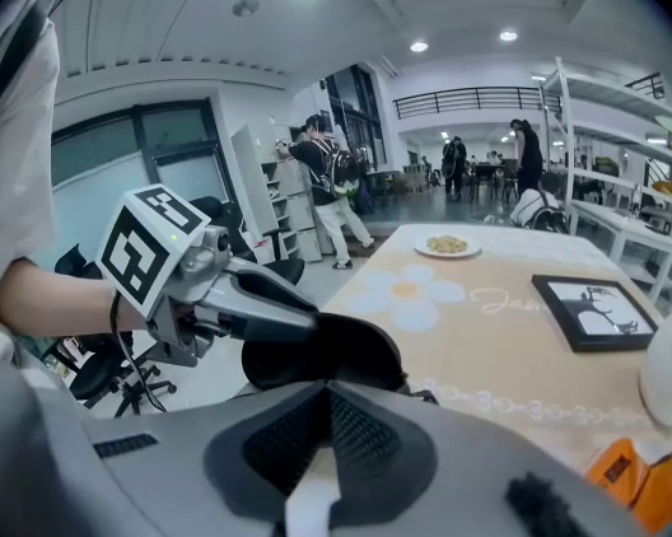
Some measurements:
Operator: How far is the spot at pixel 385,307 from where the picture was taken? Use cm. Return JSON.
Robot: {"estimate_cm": 26.7}
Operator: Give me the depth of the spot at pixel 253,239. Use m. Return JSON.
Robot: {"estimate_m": 2.367}
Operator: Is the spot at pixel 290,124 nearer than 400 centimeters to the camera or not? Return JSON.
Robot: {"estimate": true}
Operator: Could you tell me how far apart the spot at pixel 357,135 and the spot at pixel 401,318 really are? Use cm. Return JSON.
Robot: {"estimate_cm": 488.8}
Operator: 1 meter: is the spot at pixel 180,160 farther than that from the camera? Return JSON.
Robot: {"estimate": true}
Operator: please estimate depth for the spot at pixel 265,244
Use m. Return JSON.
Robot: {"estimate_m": 2.207}
